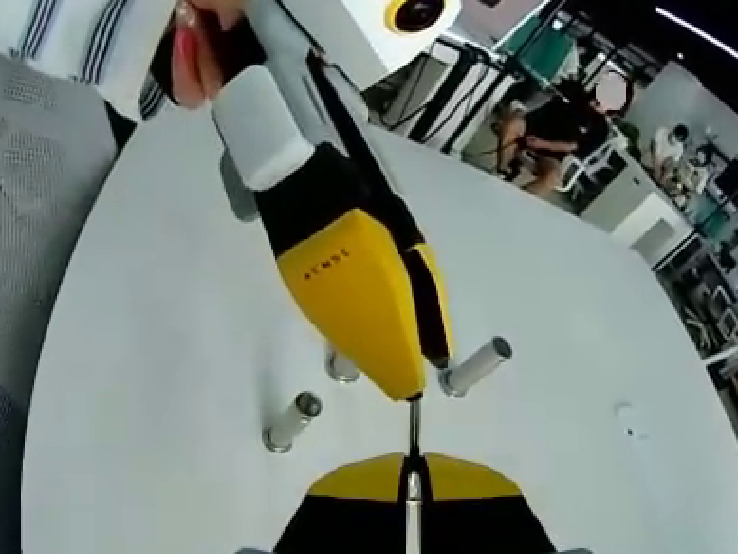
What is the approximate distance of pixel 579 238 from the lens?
0.724 m

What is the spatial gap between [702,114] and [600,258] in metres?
5.811

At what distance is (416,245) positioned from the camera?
0.476 ft

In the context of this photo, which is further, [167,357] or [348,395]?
[348,395]

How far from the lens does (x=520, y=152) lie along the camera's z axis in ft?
6.897

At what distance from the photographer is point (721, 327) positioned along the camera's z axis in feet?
10.597

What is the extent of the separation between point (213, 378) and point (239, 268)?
9.5 centimetres

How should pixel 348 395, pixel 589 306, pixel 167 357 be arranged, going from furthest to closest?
pixel 589 306
pixel 348 395
pixel 167 357

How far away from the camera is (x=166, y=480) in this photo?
0.586ft

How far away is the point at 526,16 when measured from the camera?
0.509 m

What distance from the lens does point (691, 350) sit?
0.736 meters

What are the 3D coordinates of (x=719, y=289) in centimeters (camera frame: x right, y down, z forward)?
(418.1, 14.5, 346.0)

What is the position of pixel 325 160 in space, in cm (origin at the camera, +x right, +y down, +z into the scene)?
(-1.1, -3.0, 9.9)

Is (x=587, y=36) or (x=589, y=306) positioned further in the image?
(x=587, y=36)

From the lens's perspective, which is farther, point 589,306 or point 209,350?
point 589,306

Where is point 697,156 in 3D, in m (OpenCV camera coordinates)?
(4.000, -1.505, 3.563)

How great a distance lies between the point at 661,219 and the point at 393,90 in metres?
2.692

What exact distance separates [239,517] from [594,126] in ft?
8.597

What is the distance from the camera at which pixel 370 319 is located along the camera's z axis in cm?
10.1

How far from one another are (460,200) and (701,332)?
15.070 feet

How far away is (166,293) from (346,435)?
0.509 feet

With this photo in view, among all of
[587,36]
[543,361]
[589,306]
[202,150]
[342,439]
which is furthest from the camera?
[587,36]

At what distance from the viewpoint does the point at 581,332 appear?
0.487 meters
